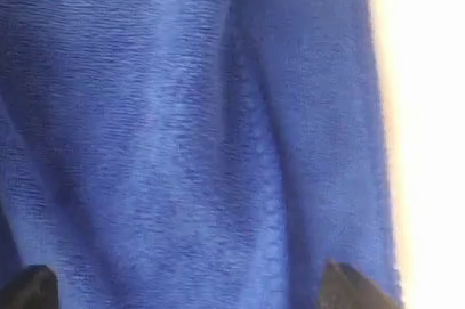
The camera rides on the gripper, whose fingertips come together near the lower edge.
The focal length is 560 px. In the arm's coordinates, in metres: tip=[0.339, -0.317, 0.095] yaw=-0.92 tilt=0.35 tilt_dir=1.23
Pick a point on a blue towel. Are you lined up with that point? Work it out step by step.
Blue towel: at (122, 97)
Where the gripper would land: (221, 246)
Error right in the image ≈ -0.033 m
Error up in the image ≈ 0.046 m
Image right, in the arm's axes = (cos(yaw), sin(yaw)) = (cos(-0.92), sin(-0.92)) = (0.606, -0.796)
Image up, in the arm's axes = (-sin(yaw), cos(yaw)) = (0.796, 0.606)
Move = error right · image right + error up · image up = -0.033 · (0.606, -0.796) + 0.046 · (0.796, 0.606) = (0.017, 0.054) m
New position = tip + move = (0.339, -0.317) + (0.017, 0.054) = (0.356, -0.263) m
Distance to move = √(0.017² + 0.054²) = 0.057 m
Lined up (within 0.02 m)? 0.057 ≥ 0.02, so no
